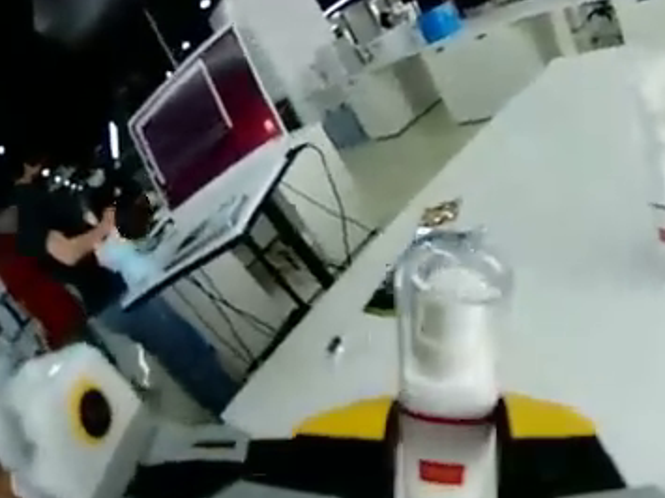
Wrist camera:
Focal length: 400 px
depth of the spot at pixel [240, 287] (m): 1.87
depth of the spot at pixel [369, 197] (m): 2.92
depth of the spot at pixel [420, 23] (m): 2.73
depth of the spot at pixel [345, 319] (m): 0.51
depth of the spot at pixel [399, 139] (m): 3.70
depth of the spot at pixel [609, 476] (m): 0.06
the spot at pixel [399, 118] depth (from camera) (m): 3.83
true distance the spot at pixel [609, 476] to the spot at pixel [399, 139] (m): 3.86
